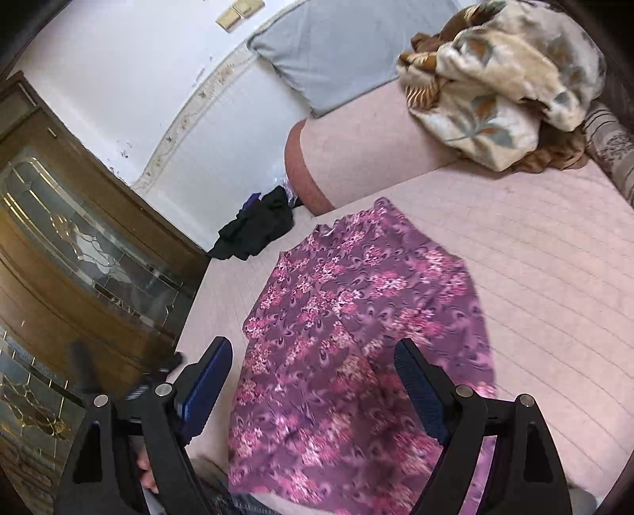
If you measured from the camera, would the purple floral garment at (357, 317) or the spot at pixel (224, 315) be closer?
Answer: purple floral garment at (357, 317)
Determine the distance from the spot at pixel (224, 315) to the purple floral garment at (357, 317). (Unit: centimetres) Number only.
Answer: 43.8
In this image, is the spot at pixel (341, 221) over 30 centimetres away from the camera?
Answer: Yes
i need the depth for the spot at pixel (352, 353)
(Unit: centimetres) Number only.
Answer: 34.3
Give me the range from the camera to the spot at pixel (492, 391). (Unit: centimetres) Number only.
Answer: 20.0
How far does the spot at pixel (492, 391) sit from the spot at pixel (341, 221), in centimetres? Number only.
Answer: 43.7
